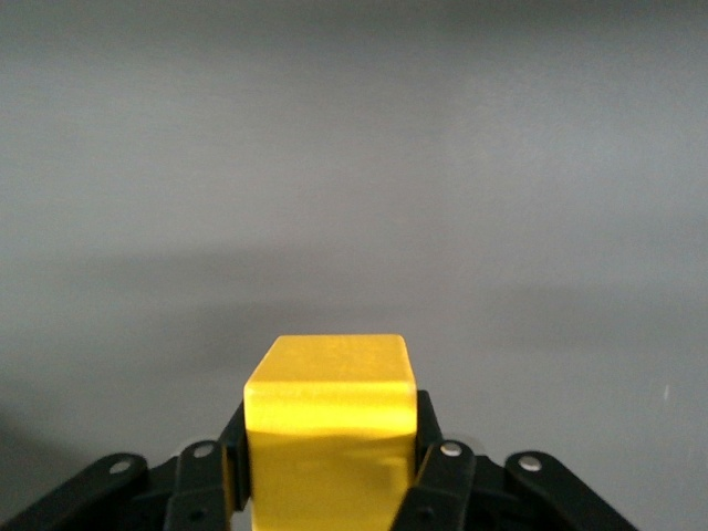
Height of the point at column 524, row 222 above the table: 0 millimetres
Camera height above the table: 356 millimetres
